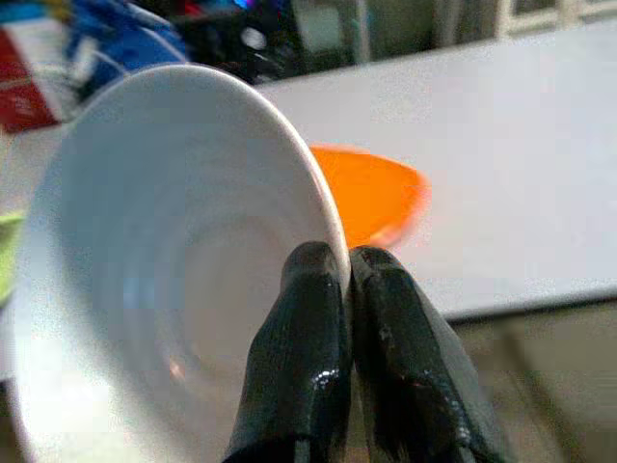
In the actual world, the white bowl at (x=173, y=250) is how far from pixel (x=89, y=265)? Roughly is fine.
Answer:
Somewhere around 4cm.
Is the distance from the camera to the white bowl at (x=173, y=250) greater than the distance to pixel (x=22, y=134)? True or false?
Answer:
false
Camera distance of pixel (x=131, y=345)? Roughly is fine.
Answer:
16cm, roughly.
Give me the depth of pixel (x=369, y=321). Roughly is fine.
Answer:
Depth: 7cm.
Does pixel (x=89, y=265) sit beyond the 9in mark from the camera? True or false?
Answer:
false
